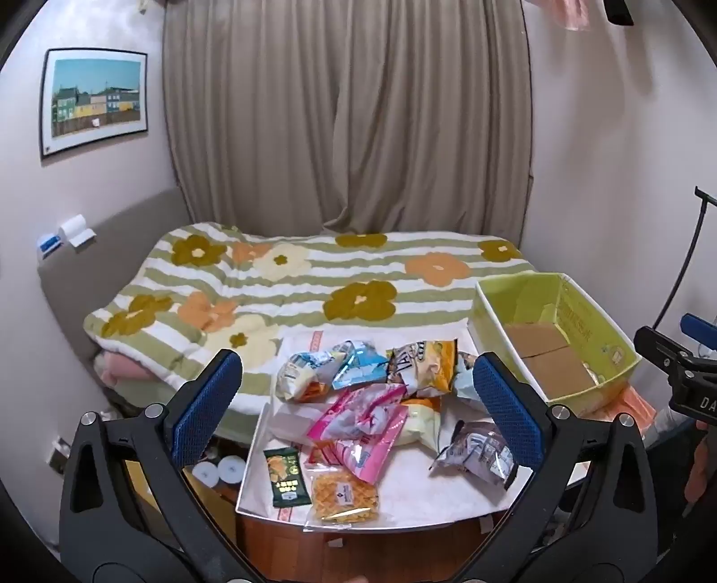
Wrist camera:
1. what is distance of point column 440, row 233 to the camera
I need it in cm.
About 148 centimetres from the camera.
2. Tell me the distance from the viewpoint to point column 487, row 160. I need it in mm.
Estimated at 1427 millimetres.
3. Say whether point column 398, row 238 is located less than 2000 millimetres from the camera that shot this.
Yep.
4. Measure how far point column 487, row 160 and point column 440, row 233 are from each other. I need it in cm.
About 56 centimetres.
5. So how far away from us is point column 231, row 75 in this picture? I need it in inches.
47 inches or so.
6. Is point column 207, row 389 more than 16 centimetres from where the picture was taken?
Nope.
